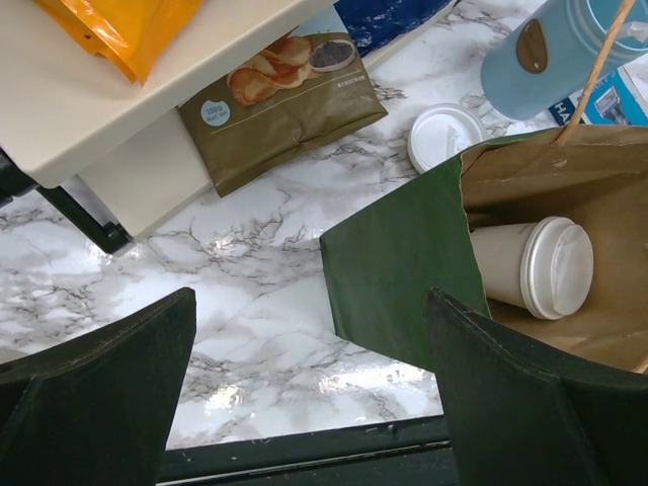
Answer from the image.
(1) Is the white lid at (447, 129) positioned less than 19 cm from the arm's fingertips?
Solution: No.
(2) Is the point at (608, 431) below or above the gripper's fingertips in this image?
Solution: Below.
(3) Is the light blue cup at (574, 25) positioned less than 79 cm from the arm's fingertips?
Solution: Yes.
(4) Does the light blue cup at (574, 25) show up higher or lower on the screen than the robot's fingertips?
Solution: Higher.
